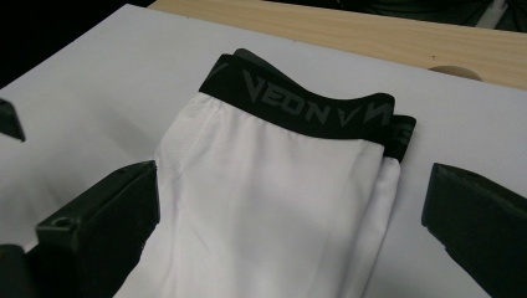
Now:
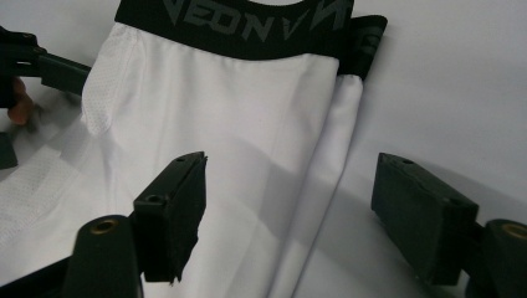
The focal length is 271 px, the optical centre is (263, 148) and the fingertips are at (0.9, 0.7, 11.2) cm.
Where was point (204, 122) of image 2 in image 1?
[270, 180]
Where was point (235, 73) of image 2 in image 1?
[298, 145]
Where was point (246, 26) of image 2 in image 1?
[309, 111]
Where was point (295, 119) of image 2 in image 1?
[351, 187]
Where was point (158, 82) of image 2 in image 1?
[233, 143]
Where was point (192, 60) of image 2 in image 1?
[264, 130]
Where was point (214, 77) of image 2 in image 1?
[281, 146]
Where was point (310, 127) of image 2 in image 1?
[362, 195]
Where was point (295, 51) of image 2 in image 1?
[351, 136]
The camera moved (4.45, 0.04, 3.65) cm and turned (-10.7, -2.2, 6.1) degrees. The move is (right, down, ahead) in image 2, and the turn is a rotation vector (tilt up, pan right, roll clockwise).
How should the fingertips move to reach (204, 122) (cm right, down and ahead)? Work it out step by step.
Match in image 1: (270, 180)
Lens distortion: small
Without the rotation = (270, 180) rotated by (10.7, 2.2, -6.1) degrees = (281, 128)
Disparity in x = 281 - 204 = 77 px
Pixels from centre = 281 - 263 = 18 px
Depth = (focal length * move right - pixels from centre * move ahead) / disparity = (271 * 4.45 - 18 * 3.65) / 77 = (1205.95 - 65.7) / 77 = 1140.25 / 77 = 14.8 cm
Right of the camera = (x - centre x) * depth / focal length = (204 - 263) * 14.8 / 271 = -3.2 cm
Down from the camera = (y - centre y) * depth / focal length = (122 - 148) * 14.8 / 271 = -1.4 cm
Offset = (right, down, depth) - fingertips = (-3.2, -1.4, 14.8) - (0.9, 0.7, 11.2) = (-4.1, -2.1, 3.6) cm
Between the fingers? no
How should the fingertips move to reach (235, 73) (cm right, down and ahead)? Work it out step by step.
Match in image 1: (298, 145)
Lens distortion: small
Without the rotation = (298, 145) rotated by (10.7, 2.2, -6.1) degrees = (306, 89)
Disparity in x = 306 - 235 = 71 px
Pixels from centre = 306 - 263 = 43 px
Depth = (focal length * move right - pixels from centre * move ahead) / disparity = (271 * 4.45 - 43 * 3.65) / 71 = (1205.95 - 156.95) / 71 = 1049 / 71 = 14.8 cm
Right of the camera = (x - centre x) * depth / focal length = (235 - 263) * 14.8 / 271 = -1.5 cm
Down from the camera = (y - centre y) * depth / focal length = (73 - 148) * 14.8 / 271 = -4.1 cm
Offset = (right, down, depth) - fingertips = (-1.5, -4.1, 14.8) - (0.9, 0.7, 11.2) = (-2.4, -4.8, 3.6) cm
Between the fingers? no
